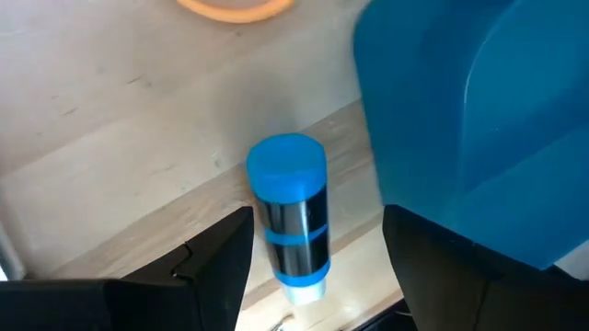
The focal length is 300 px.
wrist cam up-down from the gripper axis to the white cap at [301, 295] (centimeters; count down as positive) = 6
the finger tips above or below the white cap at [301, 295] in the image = above
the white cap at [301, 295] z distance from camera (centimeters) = 15
